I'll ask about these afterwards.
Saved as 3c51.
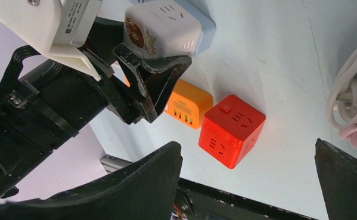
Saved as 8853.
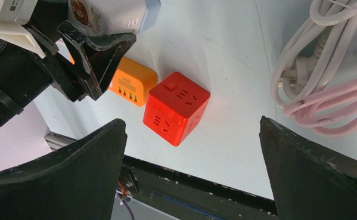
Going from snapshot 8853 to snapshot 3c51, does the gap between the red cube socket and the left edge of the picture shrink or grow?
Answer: grow
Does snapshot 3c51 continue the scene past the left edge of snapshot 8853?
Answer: yes
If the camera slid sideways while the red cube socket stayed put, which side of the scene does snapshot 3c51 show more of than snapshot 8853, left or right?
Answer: left
